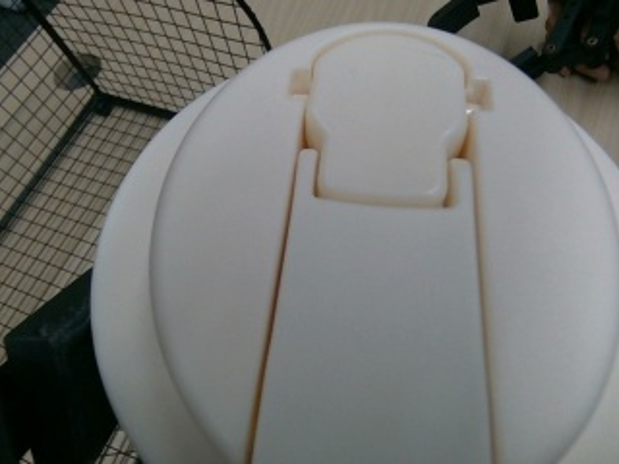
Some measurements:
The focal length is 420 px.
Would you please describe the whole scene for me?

A pale, round plastic lid with a moulded flap fills most of the view, seen from above. Behind it on the left is a black wire mesh basket or frame, and some black parts are visible at the top right. The surface underneath looks light-coloured, and the lighting is rather dim.

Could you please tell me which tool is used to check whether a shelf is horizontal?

A spirit level

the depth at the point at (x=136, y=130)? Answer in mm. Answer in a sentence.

From the lens, the point at (x=136, y=130) is about 379 mm away.

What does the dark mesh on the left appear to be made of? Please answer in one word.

Metal

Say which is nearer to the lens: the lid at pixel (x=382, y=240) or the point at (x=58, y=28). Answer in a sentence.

Weighing the lid at pixel (x=382, y=240) against the point at (x=58, y=28) for camera distance, the nearer is the lid at pixel (x=382, y=240).

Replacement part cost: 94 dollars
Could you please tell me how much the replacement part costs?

The replacement part costs 94 dollars.

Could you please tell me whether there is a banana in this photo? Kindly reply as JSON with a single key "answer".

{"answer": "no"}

